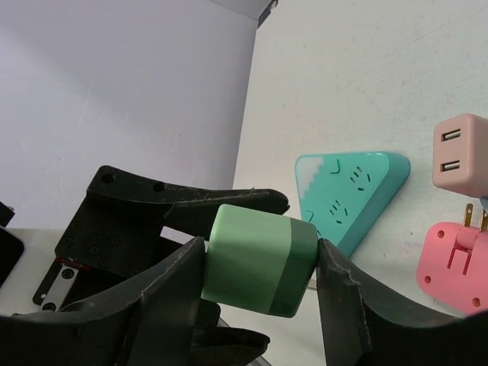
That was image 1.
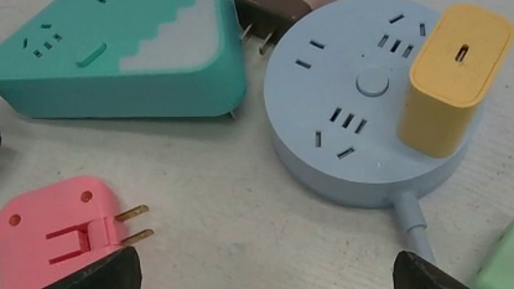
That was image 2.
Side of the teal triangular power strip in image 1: right.
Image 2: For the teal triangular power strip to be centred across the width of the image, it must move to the right.
